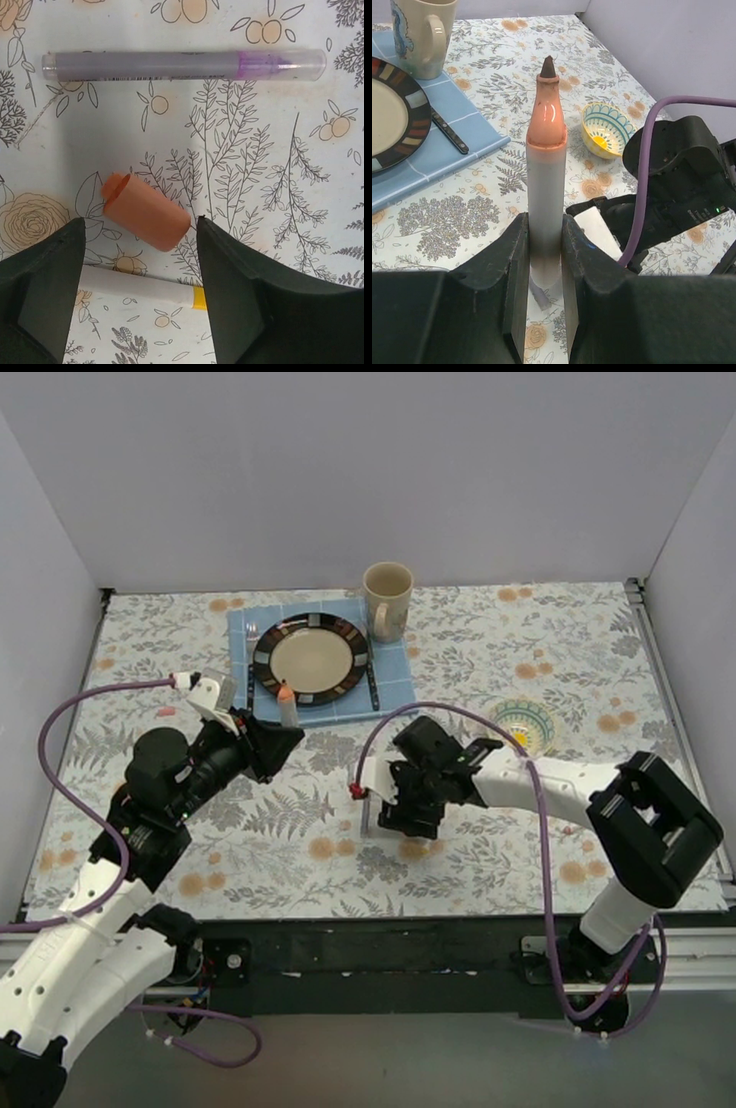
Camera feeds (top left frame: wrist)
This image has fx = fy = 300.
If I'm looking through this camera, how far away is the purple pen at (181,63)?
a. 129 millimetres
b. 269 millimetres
a
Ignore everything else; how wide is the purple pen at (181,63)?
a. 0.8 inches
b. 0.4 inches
b
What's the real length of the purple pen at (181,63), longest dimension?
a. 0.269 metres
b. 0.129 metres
b
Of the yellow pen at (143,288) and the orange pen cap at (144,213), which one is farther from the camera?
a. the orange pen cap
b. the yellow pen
b
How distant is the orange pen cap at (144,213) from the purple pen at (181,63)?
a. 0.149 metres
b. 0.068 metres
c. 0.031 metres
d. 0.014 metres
b
